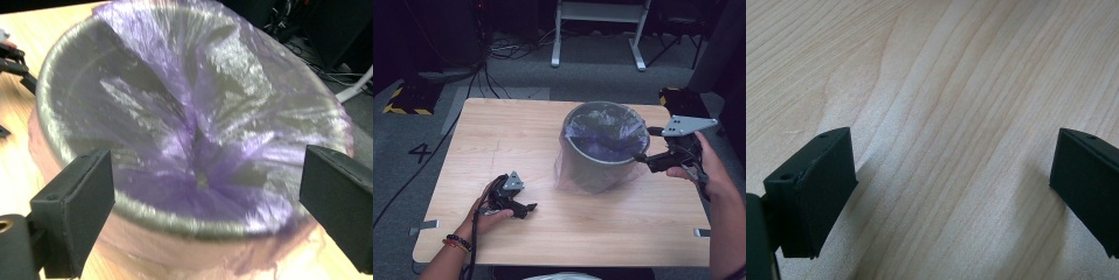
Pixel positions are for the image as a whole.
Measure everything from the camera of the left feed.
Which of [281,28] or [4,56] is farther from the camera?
[281,28]

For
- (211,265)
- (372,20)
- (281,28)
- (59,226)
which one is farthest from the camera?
(281,28)

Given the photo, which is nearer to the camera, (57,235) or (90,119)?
(57,235)

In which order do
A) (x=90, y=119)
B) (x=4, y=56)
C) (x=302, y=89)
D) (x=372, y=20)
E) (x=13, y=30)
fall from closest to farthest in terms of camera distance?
1. (x=90, y=119)
2. (x=302, y=89)
3. (x=4, y=56)
4. (x=13, y=30)
5. (x=372, y=20)

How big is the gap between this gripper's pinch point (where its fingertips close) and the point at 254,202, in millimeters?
53

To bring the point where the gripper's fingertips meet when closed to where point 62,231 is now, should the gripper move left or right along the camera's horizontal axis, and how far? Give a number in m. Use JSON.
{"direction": "left", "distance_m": 0.039}

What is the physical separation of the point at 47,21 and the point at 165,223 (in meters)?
0.534

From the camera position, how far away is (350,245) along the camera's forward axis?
0.239 ft

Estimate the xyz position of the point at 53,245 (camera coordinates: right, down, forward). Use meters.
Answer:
(-0.034, 0.027, 0.064)

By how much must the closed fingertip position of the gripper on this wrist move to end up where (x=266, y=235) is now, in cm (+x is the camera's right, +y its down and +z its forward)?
(3.2, 4.1, 1.5)

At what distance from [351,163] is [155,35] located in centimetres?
18.7

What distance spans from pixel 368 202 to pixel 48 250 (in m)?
0.083

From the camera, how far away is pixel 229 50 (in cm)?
24.3

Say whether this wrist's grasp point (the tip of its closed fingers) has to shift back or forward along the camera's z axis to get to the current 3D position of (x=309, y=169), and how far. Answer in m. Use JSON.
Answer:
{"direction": "back", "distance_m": 0.020}

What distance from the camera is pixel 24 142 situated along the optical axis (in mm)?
338

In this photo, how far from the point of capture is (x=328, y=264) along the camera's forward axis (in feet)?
1.083

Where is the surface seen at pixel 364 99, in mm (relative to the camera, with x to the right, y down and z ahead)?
(1232, -279, 1752)

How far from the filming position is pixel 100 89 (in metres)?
0.199

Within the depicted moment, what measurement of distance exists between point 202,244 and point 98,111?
12.1 cm

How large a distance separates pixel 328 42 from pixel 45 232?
195.6 cm

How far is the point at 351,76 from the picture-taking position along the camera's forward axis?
1.795m

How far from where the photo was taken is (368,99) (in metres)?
1.760

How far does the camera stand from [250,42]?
0.248 m

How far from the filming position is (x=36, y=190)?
305 millimetres

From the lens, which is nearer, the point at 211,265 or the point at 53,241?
the point at 53,241

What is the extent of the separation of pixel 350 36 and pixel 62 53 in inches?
68.26

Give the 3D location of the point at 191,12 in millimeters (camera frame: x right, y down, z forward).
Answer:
(5, -118, 233)
